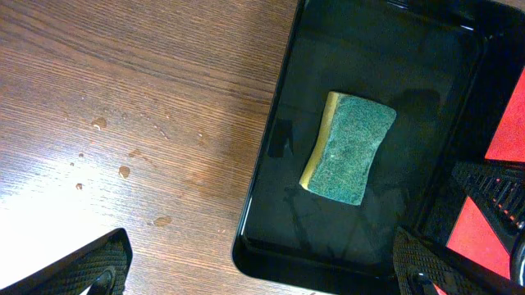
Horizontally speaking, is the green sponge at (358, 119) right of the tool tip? Yep.
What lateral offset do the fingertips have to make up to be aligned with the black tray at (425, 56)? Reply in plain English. Taken left-right from the claw, the black tray is located 15 cm right.
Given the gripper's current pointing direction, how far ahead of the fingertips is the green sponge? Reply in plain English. Along the tool axis, the green sponge sits beyond the tool tip by 15 cm.
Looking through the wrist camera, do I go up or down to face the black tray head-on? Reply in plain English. For the jaws to point directly at the black tray, the camera frame direction is up.
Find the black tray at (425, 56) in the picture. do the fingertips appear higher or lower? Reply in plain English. In the picture, the fingertips appear lower than the black tray at (425, 56).
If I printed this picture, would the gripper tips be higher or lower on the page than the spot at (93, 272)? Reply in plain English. The gripper tips are higher in the picture.
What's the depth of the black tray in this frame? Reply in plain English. From the lens, the black tray is about 25 cm away.
